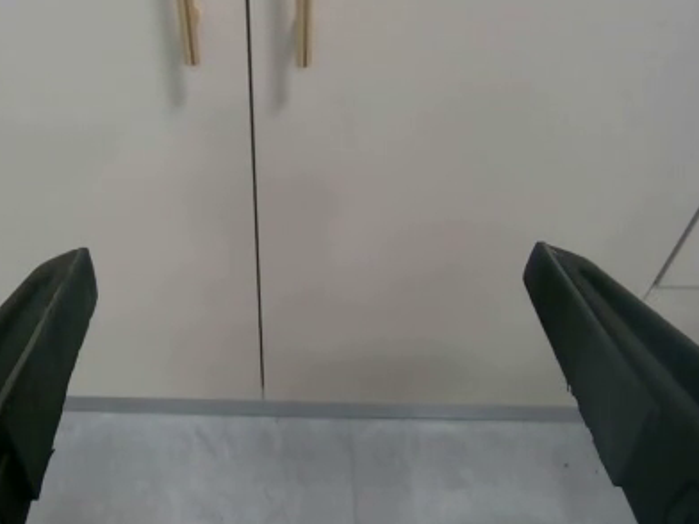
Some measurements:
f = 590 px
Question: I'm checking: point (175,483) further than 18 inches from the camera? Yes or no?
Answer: Yes

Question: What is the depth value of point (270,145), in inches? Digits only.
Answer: 18.9

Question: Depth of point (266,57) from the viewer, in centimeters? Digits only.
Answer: 43.2

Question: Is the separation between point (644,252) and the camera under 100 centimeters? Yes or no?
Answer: Yes

